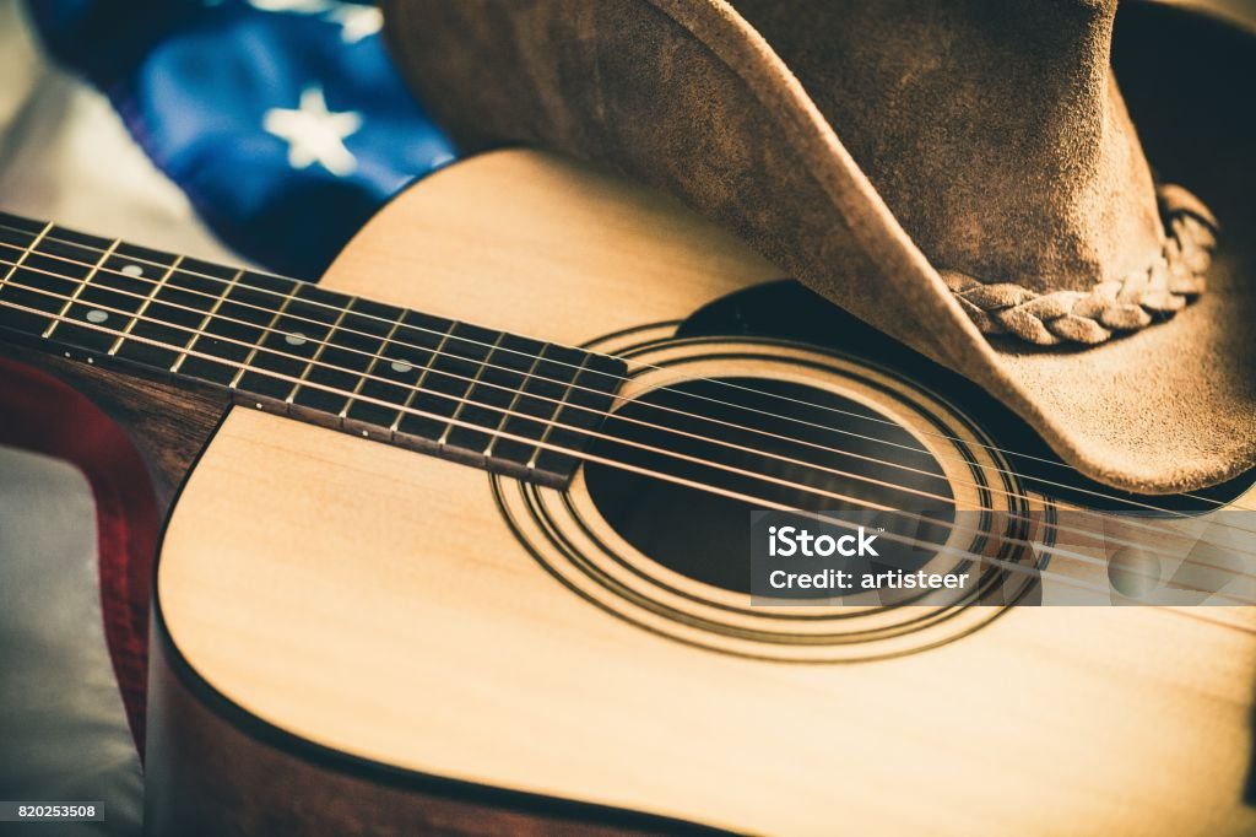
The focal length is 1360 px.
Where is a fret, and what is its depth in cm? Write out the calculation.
Location: (552, 432)
Endpoints: (541, 470), (586, 356)
Size in the image = √((586 − 541)² + (470 − 356)²) = 123 px
Real size ≈ 3.5 cm
Depth = focal length × real size ÷ size in the image = 1360 × 3.5 ÷ 123 = 38.7 cm
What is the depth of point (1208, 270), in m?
0.43
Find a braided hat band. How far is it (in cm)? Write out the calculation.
Location: (1105, 296)
Endpoints: (980, 328), (1216, 243)
Size in the image = √((1216 − 980)² + (328 − 243)²) = 251 px
Real size ≈ 7.5 cm
Depth = focal length × real size ÷ size in the image = 1360 × 7.5 ÷ 251 = 40.6 cm
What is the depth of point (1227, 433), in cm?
38.4
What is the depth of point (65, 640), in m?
0.45
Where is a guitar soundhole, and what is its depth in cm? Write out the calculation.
Location: (775, 460)
Endpoints: (492, 479), (1021, 520)
Size in the image = √((1021 − 492)² + (520 − 479)²) = 531 px
Real size ≈ 15.7 cm
Depth = focal length × real size ÷ size in the image = 1360 × 15.7 ÷ 531 = 40.2 cm
